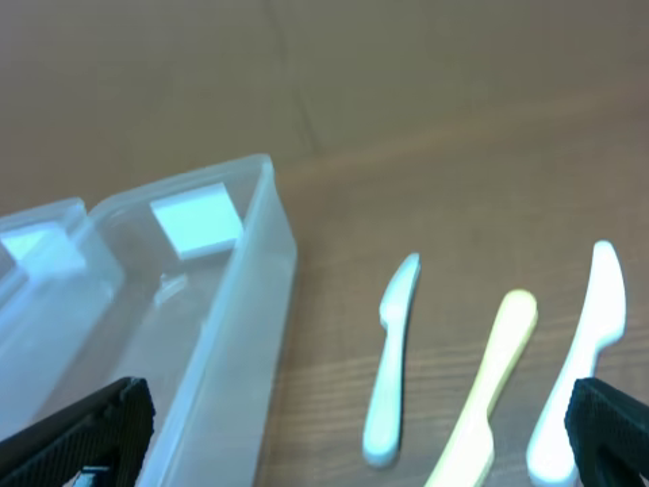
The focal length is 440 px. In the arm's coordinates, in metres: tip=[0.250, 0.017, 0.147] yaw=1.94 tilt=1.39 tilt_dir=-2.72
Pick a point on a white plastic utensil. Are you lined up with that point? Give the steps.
White plastic utensil: at (550, 461)
Going straight down, the gripper lands: below the image
Offset right in the image: about 0.059 m
Offset up in the image: about 0.060 m
Image right, in the arm's axes = (cos(yaw), sin(yaw)) = (cos(1.94), sin(1.94)) = (-0.361, 0.933)
Image up, in the arm's axes = (-sin(yaw), cos(yaw)) = (-0.933, -0.361)
Move = offset right * image right + offset up * image up = 0.059 * (-0.361, 0.933) + 0.060 * (-0.933, -0.361) = (-0.077, 0.033) m
New position = tip + move = (0.250, 0.017) + (-0.077, 0.033) = (0.173, 0.050) m
Distance to move = sqrt((-0.077)^2 + 0.033^2) = 0.084 m
Lined up (within 0.02 m)? 0.084 >= 0.02, so no
